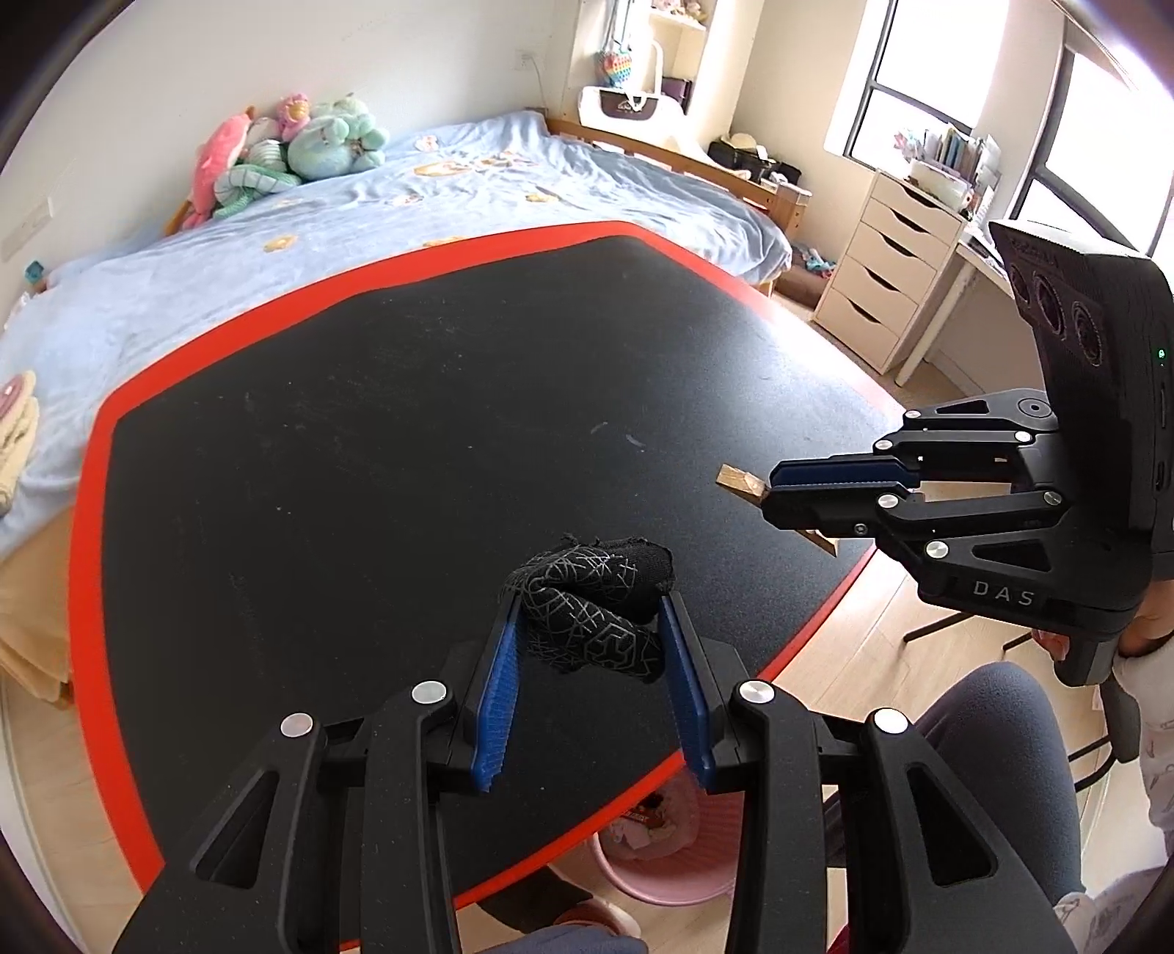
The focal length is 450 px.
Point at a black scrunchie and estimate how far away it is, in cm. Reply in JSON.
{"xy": [588, 601], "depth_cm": 12.0}
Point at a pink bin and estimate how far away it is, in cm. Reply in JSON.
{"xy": [698, 872], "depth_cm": 38.2}
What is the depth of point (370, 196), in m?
0.732
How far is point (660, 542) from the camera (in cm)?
25.0
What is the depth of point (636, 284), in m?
0.430
